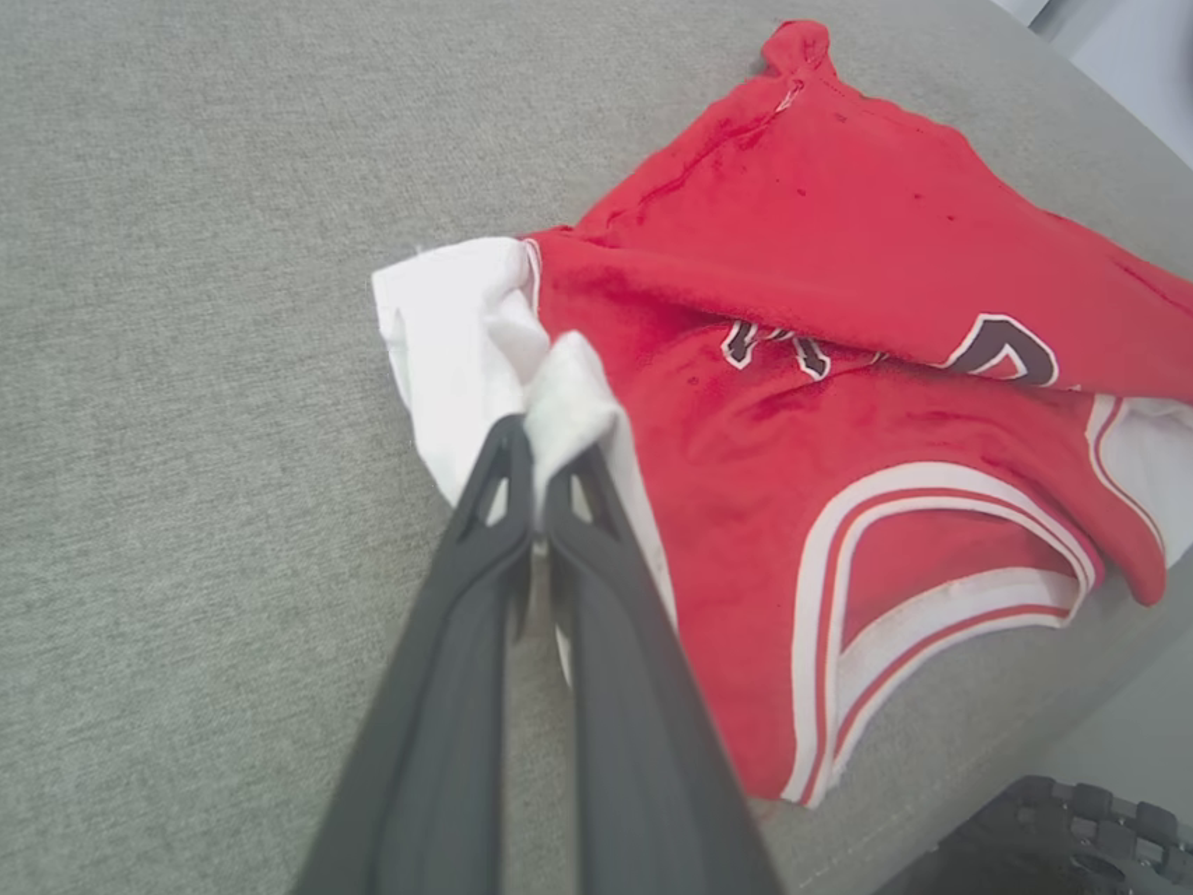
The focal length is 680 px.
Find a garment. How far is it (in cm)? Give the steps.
Pixel: (813, 276)
Edge pixels: (695, 124), (1002, 626)
Apparent size = √((1002 − 695)² + (626 − 124)²) = 588 px
True size ≈ 23.7 cm
Depth = focal length × true size ÷ apparent size = 680 × 23.7 ÷ 588 = 27.4 cm
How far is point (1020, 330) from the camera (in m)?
0.268
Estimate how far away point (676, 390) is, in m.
0.234
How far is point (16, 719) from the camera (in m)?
0.150
